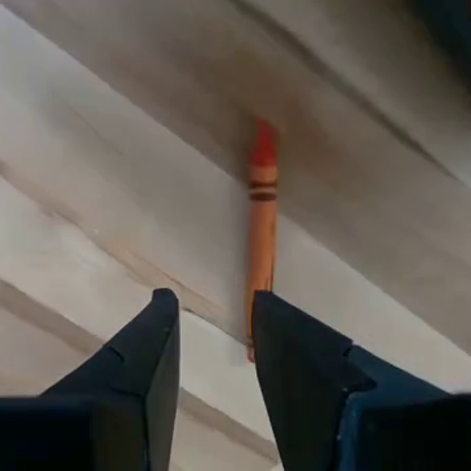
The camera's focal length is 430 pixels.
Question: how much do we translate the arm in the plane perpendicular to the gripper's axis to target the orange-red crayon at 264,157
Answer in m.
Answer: 0.017 to the right and 0.031 up

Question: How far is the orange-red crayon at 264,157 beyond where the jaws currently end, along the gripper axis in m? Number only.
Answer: 0.042

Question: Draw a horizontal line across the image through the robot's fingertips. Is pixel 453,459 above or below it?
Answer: below

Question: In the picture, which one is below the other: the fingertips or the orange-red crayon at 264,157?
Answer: the fingertips

